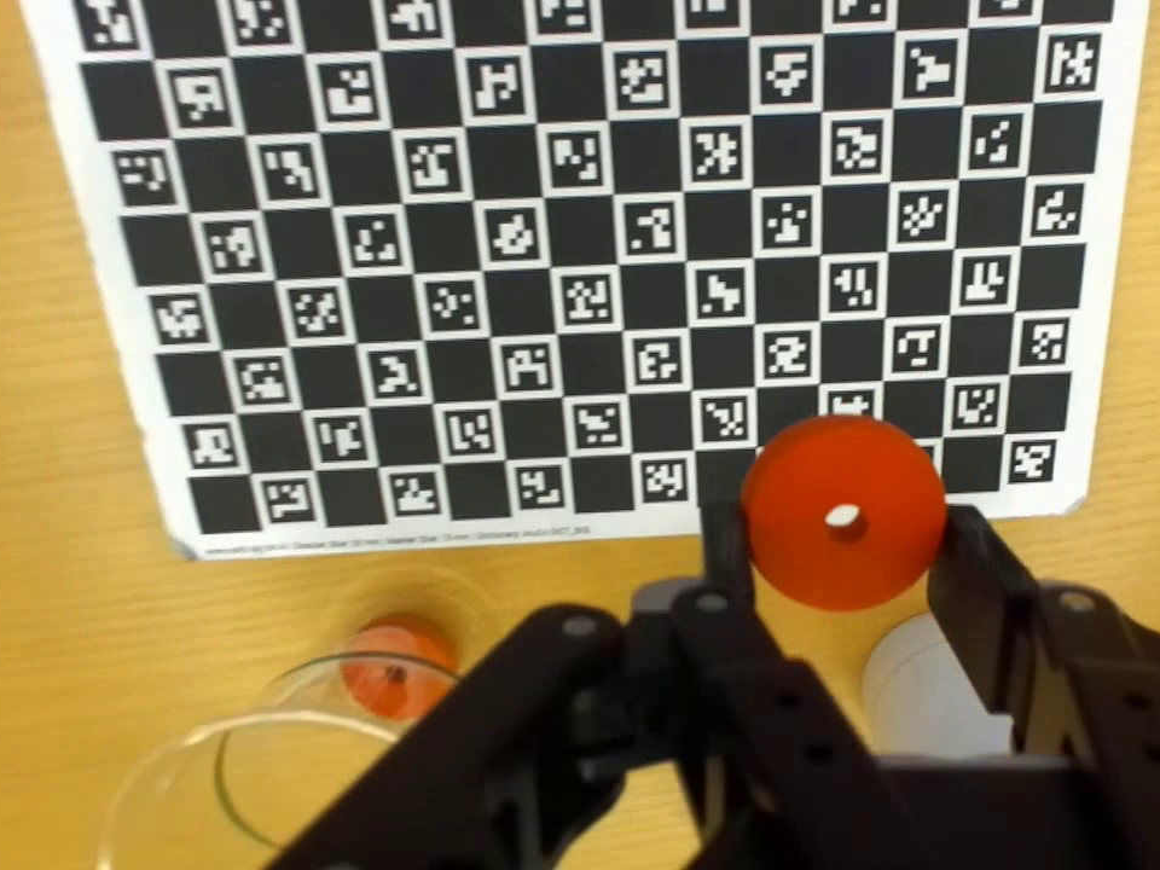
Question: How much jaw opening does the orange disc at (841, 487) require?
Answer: The real width of the orange disc at (841, 487) is roughly 1.4in.

